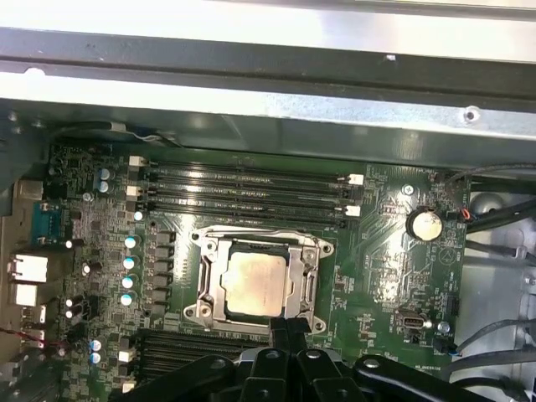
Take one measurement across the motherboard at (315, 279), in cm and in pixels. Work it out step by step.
Actual size ≈ 28.5 cm
Edges: (72, 271), (459, 285)
Apparent size = sqrt((459 - 72)^2 + (285 - 271)^2) = 387 px
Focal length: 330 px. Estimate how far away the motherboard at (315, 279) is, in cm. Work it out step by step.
Distance from the camera = focal length * actual size / apparent size = 330 * 28.5 / 387 = 24.3 cm
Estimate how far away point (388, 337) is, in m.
0.239
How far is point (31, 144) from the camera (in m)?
0.192
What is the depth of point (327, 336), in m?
0.241
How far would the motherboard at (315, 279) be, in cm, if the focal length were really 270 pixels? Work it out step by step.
Distance from the camera = focal length * actual size / apparent size = 270 * 28.5 / 387 = 19.9 cm
